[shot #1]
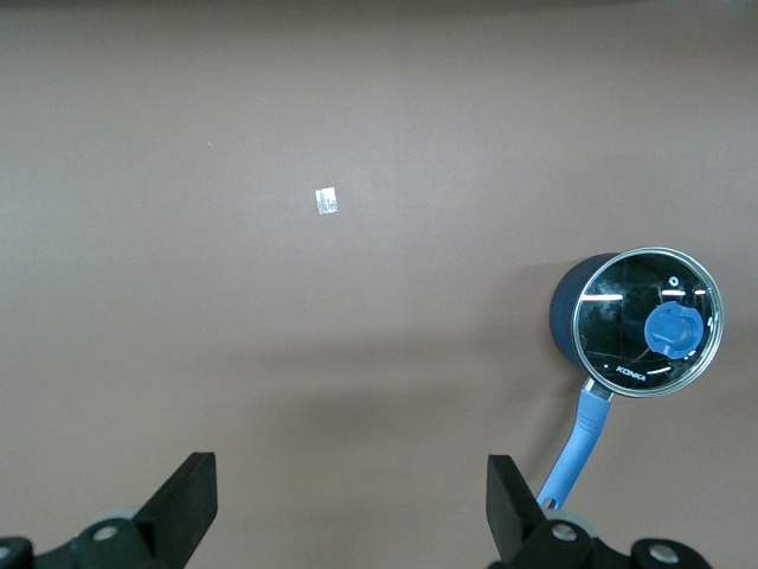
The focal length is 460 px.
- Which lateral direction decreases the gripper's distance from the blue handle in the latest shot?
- Right.
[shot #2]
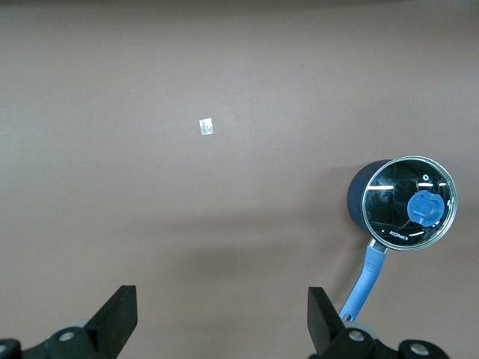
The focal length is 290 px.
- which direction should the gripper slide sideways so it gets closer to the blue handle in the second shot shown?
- Right.
